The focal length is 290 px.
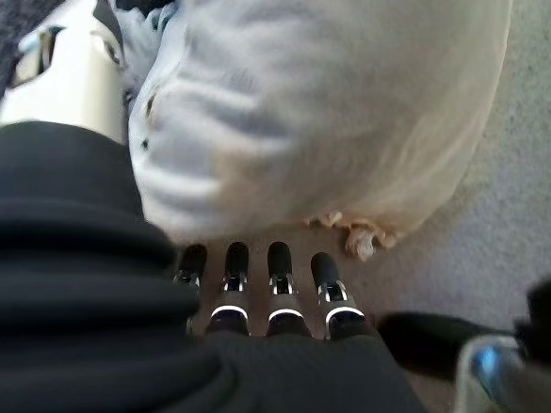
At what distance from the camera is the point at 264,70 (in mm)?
115

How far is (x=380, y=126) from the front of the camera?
0.500 feet

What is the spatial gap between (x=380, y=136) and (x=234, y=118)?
0.270ft

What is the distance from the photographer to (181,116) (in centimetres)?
12.0

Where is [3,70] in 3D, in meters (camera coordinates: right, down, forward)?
(-0.140, -0.070, 0.137)

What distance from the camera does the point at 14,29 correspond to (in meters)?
0.14

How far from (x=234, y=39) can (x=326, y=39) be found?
3.7 centimetres

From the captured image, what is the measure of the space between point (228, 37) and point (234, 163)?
5.2cm

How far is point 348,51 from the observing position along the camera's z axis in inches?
4.85

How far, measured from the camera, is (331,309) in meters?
0.11

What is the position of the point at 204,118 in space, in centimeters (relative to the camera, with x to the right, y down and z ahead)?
(-3.0, -3.8, 11.9)

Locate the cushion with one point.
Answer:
(326,106)

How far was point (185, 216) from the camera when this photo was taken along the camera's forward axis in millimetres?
124

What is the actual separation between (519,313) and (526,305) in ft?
0.04

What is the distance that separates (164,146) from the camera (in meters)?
0.12
